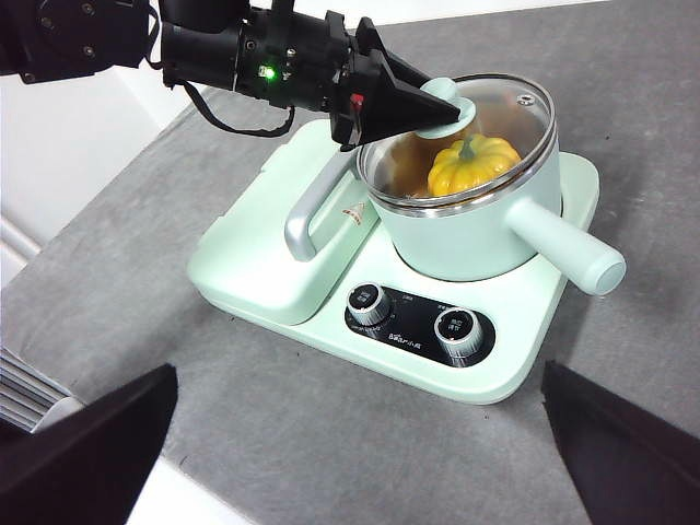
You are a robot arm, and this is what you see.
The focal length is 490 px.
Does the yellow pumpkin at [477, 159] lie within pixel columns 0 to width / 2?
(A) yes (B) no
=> B
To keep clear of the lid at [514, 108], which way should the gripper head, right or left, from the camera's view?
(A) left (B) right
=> A
